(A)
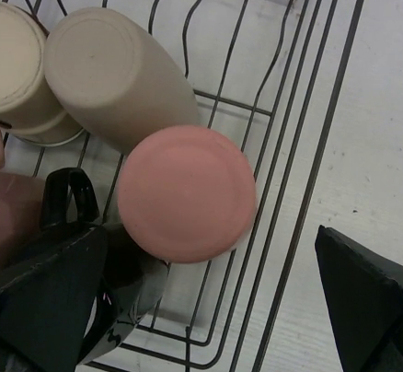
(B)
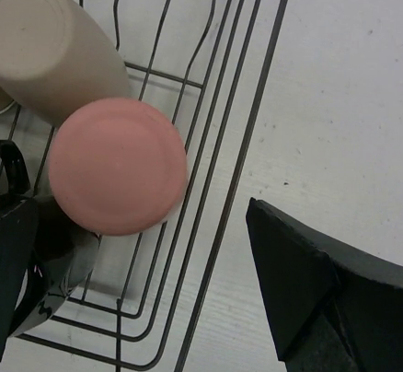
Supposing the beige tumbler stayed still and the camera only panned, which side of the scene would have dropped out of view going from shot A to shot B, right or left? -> left
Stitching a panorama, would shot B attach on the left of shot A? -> no
